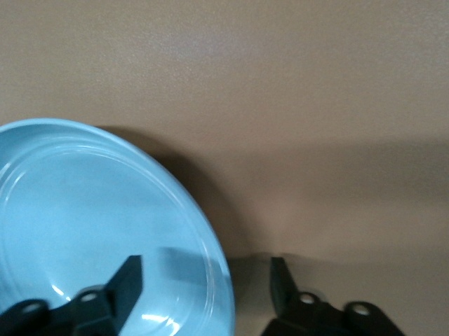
**Question:** the move, not forward, that aims the claw at the blue plate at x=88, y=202? Round it.
**Answer:** Left 3 inches, then up 1 inch

